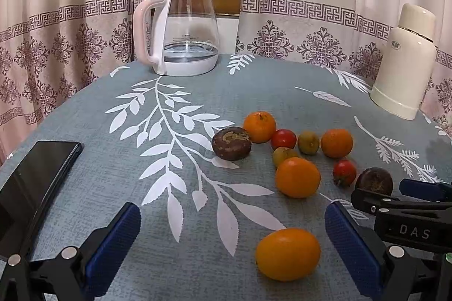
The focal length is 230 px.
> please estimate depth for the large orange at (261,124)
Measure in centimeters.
about 25.7 centimeters
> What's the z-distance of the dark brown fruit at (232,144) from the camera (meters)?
about 0.233 meters
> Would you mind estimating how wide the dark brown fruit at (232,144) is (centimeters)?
about 4.0 centimeters
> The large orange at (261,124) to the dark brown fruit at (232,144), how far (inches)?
about 1.8 inches
